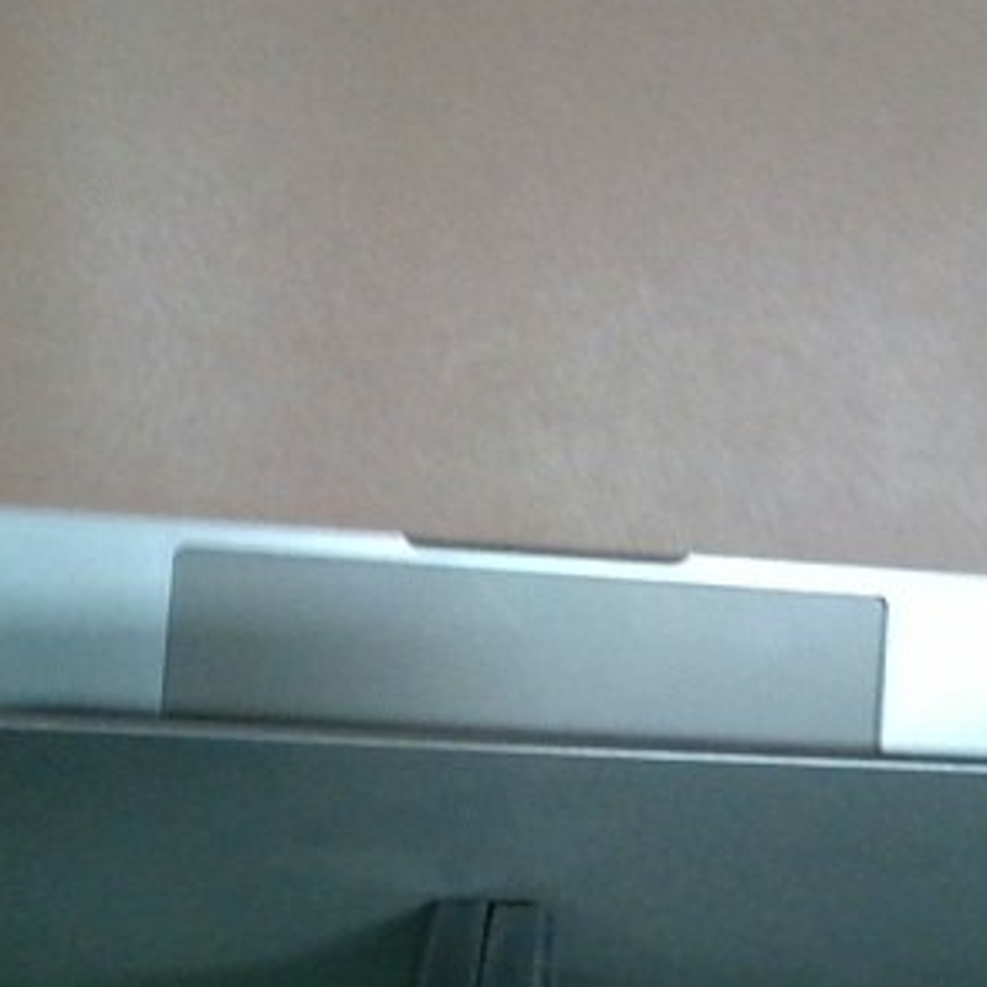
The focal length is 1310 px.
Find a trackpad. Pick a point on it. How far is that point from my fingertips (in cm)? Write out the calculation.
Where the fingertips would meet: at (489, 986), depth ≈ 16.4 cm
Trackpad: at (278, 637), depth ≈ 24.0 cm
Ahead = object depth - fingertip depth = 24.0 - 16.4 = 7.6 cm
Right of the fingertips ≈ -4.3 cm
Down from the fingertips ≈ -3.6 cm
Total distance = √(ahead² + right² + down²) = √(7.6² + (-4.3)² + (-3.6)²) = 9.4 cm
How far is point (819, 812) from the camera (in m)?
0.160
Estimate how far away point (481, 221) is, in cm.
25.4
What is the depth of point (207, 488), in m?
0.243
